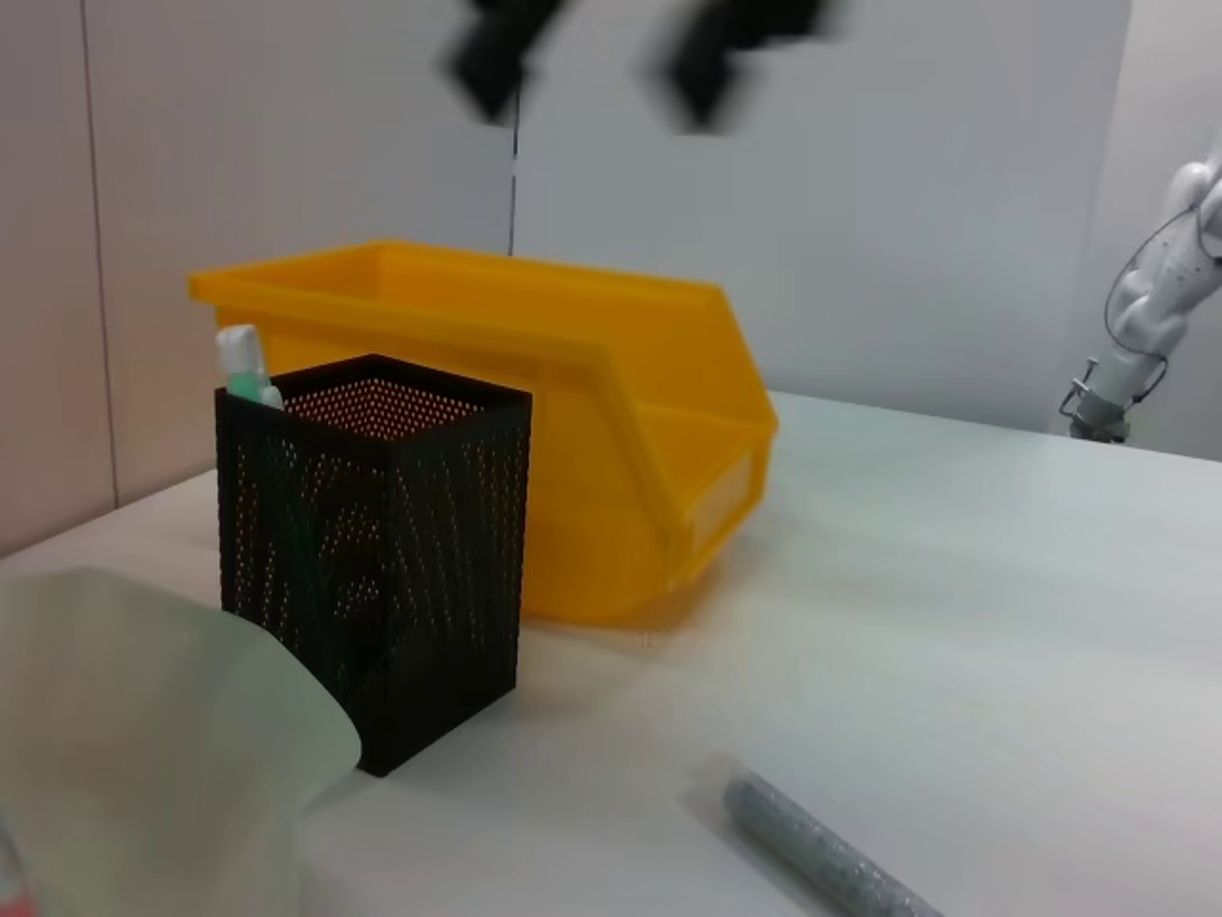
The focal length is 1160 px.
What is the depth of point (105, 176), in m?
0.511
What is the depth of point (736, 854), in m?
0.332
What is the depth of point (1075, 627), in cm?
48.9
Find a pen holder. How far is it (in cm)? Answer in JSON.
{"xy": [375, 495], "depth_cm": 32.8}
